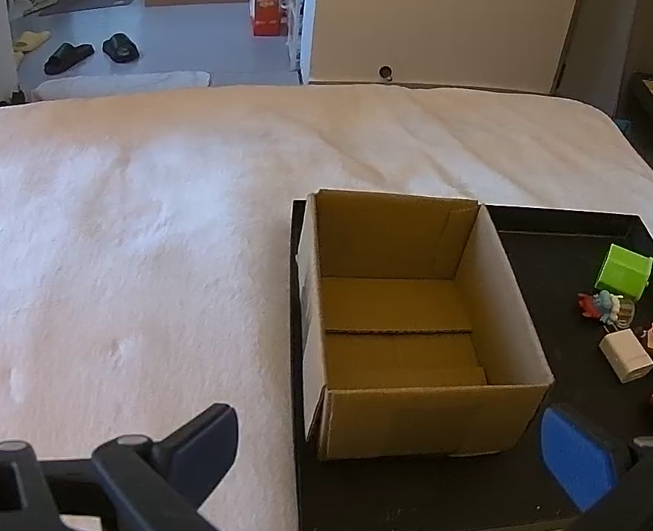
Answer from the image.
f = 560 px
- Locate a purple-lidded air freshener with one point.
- The camera can't see the purple-lidded air freshener from here.
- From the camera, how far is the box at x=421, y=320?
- It's 19.2 inches away.
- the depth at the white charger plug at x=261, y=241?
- I can't answer that: there isn't a white charger plug in the photo.
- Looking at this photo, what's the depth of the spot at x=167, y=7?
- It's 103.6 inches away.
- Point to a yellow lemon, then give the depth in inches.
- I'd need a view that shows the yellow lemon, and this one doesn't.
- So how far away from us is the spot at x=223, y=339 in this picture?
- Around 18.6 inches.
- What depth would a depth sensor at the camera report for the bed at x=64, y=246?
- Estimated at 22.1 inches.
